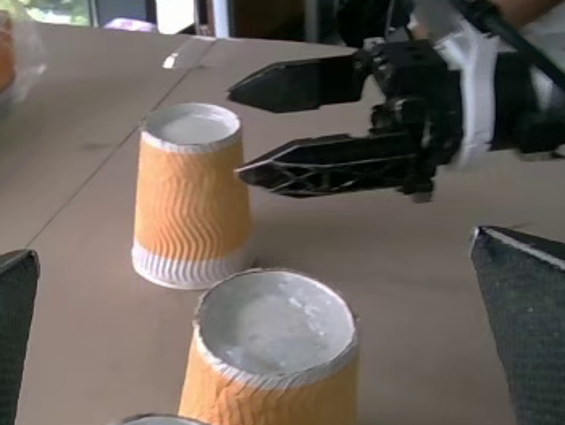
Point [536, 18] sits 0.934 metres from the camera.
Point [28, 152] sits 0.478 metres from the camera.
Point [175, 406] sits 0.276 metres from the camera.
